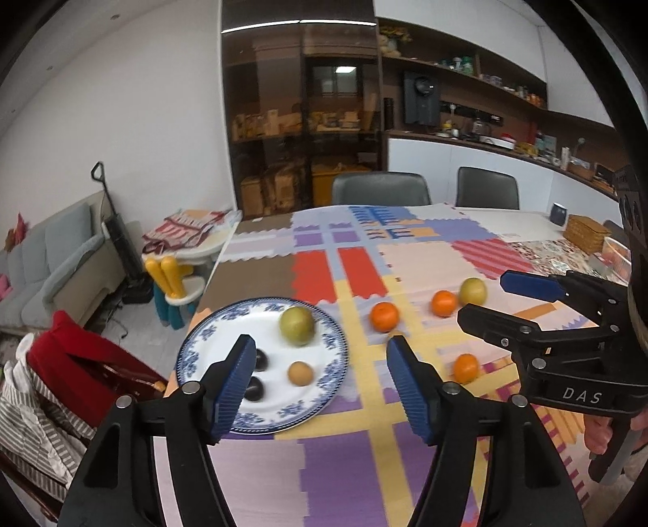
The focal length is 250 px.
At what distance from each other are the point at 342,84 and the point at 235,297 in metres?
1.343

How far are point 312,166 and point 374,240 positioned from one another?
35.23 inches

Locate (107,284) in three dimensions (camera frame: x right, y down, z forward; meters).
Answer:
(-1.677, 0.069, 1.419)

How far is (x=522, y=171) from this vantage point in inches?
47.76

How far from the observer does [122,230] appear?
1.368 meters

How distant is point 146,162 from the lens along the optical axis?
4.287ft

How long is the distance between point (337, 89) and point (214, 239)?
1.089 metres

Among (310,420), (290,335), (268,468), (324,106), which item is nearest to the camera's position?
(268,468)

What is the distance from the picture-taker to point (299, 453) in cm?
19.6

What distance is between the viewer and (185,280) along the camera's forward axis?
1296 millimetres

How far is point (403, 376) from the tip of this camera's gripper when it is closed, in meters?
0.053

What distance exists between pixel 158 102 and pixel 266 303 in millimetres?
1741

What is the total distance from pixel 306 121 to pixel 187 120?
32.94 inches

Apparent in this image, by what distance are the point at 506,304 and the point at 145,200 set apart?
6.762 feet

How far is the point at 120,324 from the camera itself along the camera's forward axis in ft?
4.457

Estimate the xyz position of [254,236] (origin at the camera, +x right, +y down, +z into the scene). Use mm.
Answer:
(-172, -101, 624)

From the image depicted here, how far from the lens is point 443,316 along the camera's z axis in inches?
13.50

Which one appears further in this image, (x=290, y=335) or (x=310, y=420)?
(x=290, y=335)

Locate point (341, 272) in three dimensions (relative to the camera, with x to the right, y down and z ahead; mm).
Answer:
(38, -6, 462)

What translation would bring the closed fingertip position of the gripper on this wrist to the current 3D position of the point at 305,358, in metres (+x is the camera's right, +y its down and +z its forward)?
(-0.019, 0.066, 0.162)

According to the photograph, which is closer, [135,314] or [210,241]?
[210,241]

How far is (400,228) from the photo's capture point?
634 mm

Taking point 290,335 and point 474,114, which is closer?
point 290,335

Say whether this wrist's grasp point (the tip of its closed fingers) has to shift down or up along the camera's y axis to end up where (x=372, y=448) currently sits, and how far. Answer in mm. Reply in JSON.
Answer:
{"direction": "down", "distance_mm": 132}

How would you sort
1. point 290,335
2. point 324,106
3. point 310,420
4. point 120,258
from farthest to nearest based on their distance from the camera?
point 120,258 → point 324,106 → point 290,335 → point 310,420

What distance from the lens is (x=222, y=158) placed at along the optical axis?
141.6 centimetres

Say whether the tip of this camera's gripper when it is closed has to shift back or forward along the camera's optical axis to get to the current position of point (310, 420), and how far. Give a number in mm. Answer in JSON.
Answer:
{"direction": "forward", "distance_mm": 96}
